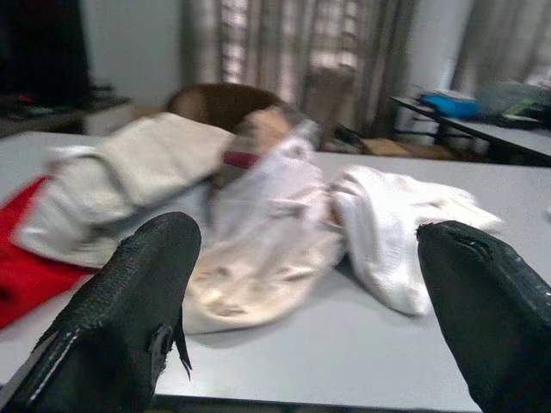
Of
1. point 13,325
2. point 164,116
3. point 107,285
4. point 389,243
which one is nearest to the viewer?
point 107,285

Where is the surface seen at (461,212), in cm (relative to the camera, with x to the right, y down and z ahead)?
(29.5, 0.8, 57.3)

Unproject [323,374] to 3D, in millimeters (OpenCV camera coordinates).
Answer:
(34, 131, 278)

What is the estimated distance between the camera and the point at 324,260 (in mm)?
376

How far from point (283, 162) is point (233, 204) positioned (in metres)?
0.071

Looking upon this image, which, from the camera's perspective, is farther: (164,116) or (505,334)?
(164,116)

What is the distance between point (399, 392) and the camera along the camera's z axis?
0.269 metres

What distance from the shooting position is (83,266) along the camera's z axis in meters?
0.356

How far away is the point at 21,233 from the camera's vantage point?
1.079 ft

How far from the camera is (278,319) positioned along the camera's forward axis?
32.7 cm

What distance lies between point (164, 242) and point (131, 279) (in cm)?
1.5

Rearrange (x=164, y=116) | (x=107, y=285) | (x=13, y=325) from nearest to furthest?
(x=107, y=285), (x=13, y=325), (x=164, y=116)

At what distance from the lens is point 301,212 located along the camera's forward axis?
1.247 ft

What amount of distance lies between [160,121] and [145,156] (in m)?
0.099

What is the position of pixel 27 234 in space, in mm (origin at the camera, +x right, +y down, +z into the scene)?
(-235, 25, 329)

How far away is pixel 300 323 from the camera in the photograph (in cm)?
32.5

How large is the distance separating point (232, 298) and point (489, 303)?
280mm

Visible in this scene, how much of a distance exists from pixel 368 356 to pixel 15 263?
0.321m

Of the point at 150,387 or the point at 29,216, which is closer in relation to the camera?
the point at 150,387

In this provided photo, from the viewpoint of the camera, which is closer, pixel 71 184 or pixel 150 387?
pixel 150 387

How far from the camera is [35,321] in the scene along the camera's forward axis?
12.07 inches

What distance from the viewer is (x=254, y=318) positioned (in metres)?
0.312
